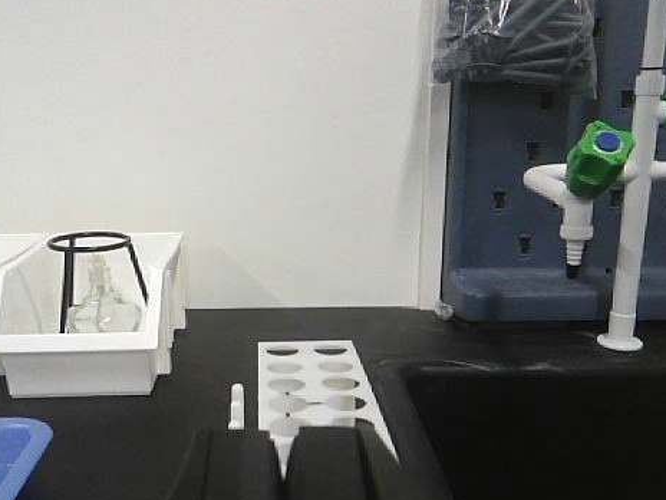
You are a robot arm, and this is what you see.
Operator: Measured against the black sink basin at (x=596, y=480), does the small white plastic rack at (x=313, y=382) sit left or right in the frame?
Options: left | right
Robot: left
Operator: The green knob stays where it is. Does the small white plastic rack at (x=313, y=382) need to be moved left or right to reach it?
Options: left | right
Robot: right
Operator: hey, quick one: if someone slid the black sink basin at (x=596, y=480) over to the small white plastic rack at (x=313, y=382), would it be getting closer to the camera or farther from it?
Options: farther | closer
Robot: closer
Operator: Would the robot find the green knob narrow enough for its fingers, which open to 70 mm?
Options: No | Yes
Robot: Yes
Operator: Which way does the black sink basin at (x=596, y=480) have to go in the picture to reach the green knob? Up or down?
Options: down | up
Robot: up
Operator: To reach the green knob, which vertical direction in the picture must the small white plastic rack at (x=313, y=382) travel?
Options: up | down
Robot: up
